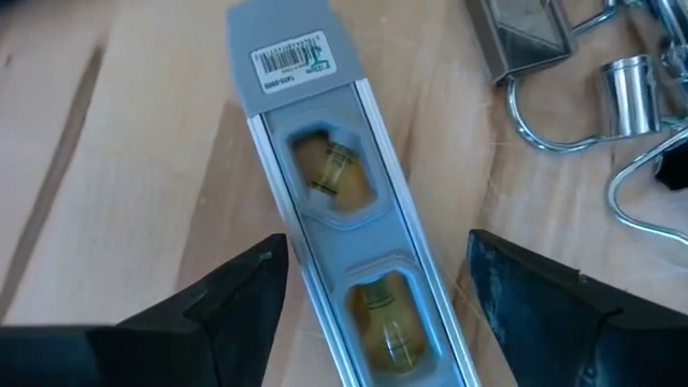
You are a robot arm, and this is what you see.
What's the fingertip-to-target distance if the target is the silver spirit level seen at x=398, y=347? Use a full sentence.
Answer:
Right now, the silver spirit level is 1.1 inches from the gripper tips.
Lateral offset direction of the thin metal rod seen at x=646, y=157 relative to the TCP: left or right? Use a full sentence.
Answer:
With the gripper as reference, the thin metal rod seen at x=646, y=157 sits to the right.
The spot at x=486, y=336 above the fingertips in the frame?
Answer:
No.
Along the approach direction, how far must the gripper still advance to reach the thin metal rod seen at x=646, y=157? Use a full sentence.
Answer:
The axial distance from the jaws to the thin metal rod seen at x=646, y=157 is 0.9 inches.
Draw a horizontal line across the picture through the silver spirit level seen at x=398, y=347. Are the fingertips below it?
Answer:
No.
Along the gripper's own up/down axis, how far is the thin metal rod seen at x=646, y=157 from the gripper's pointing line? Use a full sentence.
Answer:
To line the gripper up with the thin metal rod seen at x=646, y=157 in its own frame, it must move 1.0 inches up.
